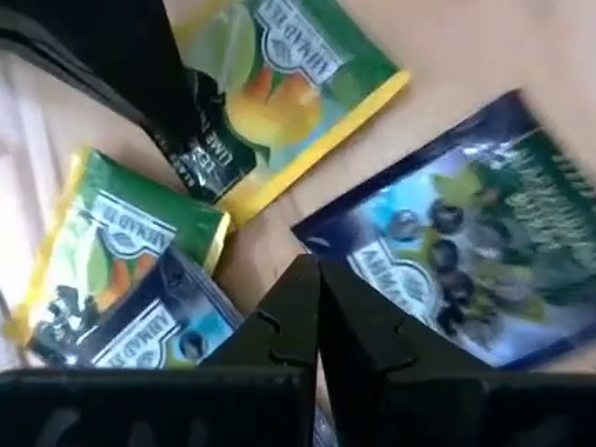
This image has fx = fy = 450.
Operator: What lateral offset do the fingertips have to make up to be aligned with the dark blue sachet?
A) left: 46mm
B) right: 46mm
Robot: B
Operator: What forward distance along the tool axis separates the fingertips from the dark blue sachet?
Robot: 7mm
